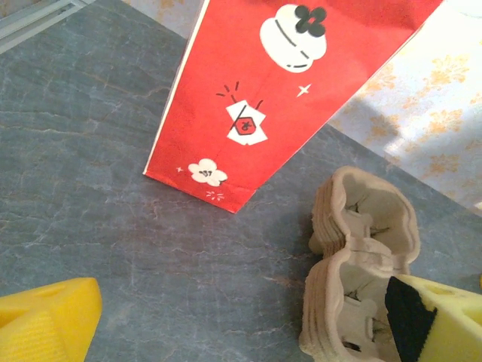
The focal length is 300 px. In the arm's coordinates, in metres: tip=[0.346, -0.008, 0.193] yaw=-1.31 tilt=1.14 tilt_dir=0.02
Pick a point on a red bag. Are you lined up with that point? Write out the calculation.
Red bag: at (269, 67)
Going straight down, the gripper lands at: (136, 352)
Offset right in the image ~ 0.024 m
Offset up in the image ~ 0.146 m
Image right, in the arm's axes = (cos(yaw), sin(yaw)) = (cos(-1.31), sin(-1.31)) = (0.258, -0.966)
Image up, in the arm's axes = (-sin(yaw), cos(yaw)) = (0.966, 0.258)
Move = offset right * image right + offset up * image up = 0.024 * (0.258, -0.966) + 0.146 * (0.966, 0.258) = (0.147, 0.014) m
Target = tip + move = (0.346, -0.008) + (0.147, 0.014) = (0.493, 0.006) m
Distance to move = sqrt(0.147**2 + 0.014**2) = 0.148 m
Lined up (within 0.02 m)? 0.148 >= 0.02, so no
